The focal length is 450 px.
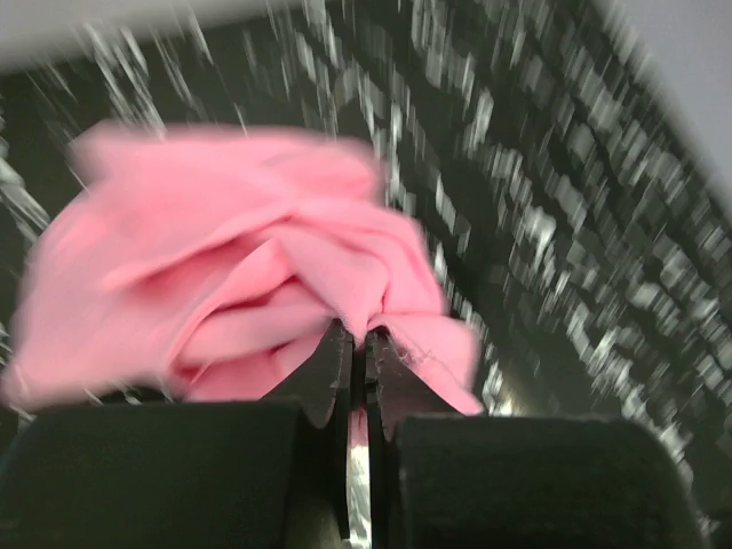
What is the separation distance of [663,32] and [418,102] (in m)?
0.340

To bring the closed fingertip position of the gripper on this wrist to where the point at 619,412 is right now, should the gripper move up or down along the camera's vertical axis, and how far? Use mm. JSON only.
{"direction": "down", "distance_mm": 110}

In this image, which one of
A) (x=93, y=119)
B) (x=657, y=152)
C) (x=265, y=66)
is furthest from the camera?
(x=657, y=152)

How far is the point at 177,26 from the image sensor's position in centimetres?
41.8

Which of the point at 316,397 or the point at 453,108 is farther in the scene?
the point at 453,108

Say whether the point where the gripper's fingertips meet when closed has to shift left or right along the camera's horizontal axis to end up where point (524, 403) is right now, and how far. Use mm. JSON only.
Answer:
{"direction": "right", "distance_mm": 147}

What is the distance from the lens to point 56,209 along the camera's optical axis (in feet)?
1.203

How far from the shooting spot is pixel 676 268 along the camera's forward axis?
47.3 centimetres

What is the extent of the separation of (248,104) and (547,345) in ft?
1.196

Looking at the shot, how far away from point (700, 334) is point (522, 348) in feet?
0.679

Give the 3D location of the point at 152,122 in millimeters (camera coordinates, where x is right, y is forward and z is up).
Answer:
(-192, 396, 139)

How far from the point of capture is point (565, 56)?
0.499 meters

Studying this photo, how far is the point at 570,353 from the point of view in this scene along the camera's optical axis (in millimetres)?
431

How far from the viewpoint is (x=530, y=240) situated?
1.461 ft

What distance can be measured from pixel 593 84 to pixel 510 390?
357 mm

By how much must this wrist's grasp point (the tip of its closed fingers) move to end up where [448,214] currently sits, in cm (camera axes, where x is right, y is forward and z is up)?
(8.1, 28.5, 8.2)

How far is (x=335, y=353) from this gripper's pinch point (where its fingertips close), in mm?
39

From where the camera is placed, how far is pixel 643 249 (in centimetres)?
46.9

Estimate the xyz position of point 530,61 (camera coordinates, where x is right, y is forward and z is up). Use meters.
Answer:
(0.179, 0.488, 0.240)

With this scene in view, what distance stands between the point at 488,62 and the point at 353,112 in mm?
166

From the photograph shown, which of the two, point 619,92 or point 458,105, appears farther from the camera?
point 619,92

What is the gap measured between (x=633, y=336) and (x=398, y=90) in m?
0.344

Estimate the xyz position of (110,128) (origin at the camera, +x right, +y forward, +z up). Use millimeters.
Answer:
(-226, 388, 132)

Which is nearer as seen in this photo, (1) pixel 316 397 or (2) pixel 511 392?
(1) pixel 316 397

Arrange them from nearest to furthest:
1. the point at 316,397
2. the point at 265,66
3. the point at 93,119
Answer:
the point at 316,397, the point at 93,119, the point at 265,66

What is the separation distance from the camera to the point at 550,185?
1.517 ft

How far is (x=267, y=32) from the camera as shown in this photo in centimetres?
43.4
